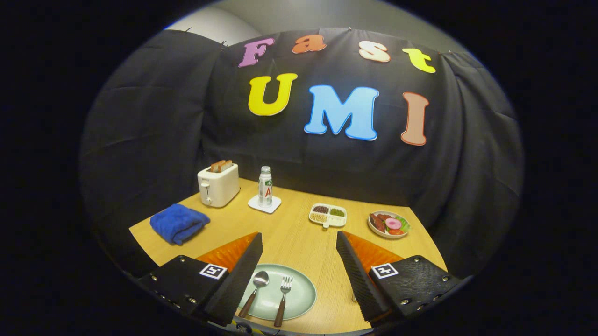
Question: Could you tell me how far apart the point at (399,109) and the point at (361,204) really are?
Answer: 56.9 centimetres

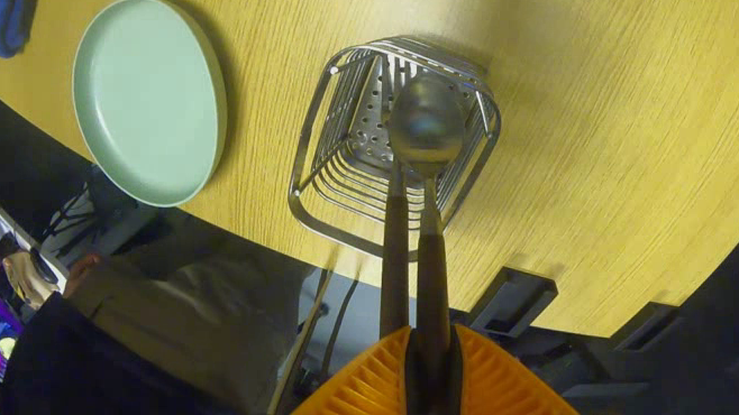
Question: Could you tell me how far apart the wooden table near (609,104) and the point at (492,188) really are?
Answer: 11.7 centimetres

